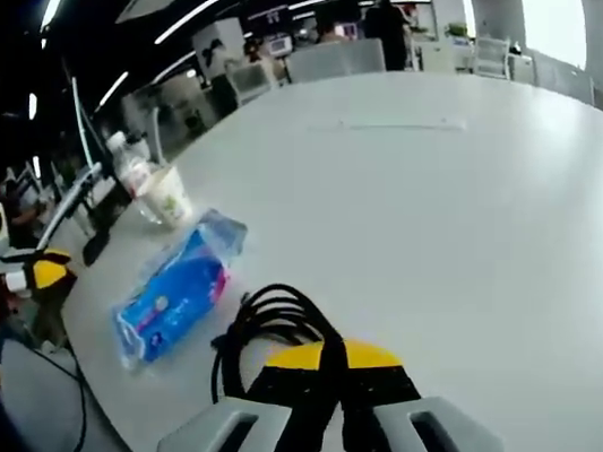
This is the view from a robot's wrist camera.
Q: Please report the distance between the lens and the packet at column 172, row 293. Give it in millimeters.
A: About 209 mm.
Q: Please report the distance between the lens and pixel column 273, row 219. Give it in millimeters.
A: About 280 mm.
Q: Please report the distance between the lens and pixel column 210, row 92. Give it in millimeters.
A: About 3161 mm.
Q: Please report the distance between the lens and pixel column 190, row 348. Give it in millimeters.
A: About 186 mm.
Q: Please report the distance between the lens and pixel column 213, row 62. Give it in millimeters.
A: About 2714 mm.
